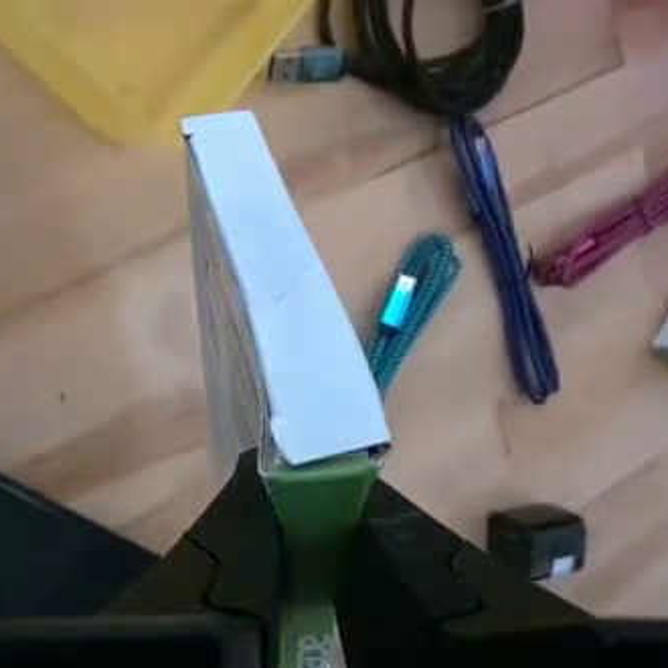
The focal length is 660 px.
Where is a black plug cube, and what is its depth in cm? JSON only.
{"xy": [533, 533], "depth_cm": 32.8}
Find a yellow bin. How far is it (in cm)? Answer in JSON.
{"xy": [146, 61], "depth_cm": 25.5}
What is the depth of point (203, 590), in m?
0.063
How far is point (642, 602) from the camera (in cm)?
41.3
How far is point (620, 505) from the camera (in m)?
0.393
